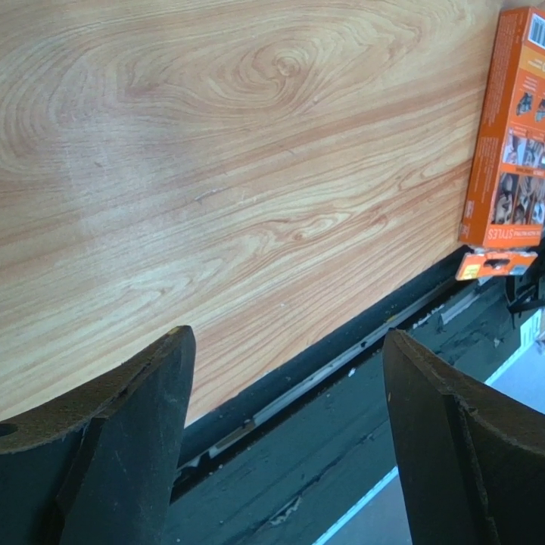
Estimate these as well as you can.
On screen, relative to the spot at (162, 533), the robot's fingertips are higher.
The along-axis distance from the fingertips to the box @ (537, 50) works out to 11.0 inches.
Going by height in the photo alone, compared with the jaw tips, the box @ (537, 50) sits higher.
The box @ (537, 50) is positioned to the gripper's right.
